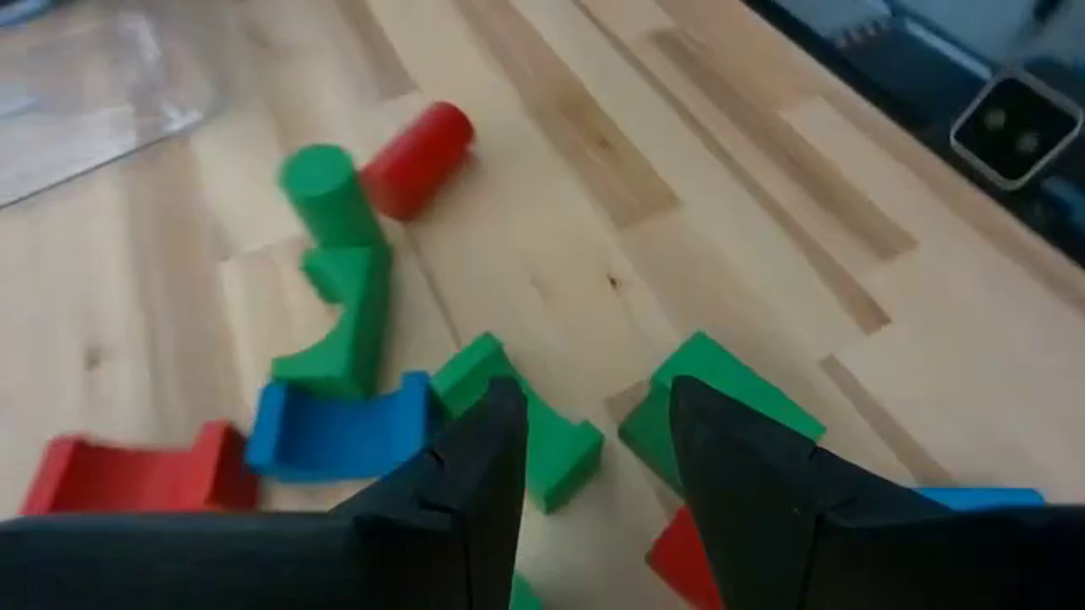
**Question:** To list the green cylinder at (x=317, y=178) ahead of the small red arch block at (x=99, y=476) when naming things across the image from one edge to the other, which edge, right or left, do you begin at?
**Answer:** right

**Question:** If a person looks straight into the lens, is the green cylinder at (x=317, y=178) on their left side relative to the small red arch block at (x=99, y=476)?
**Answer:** yes

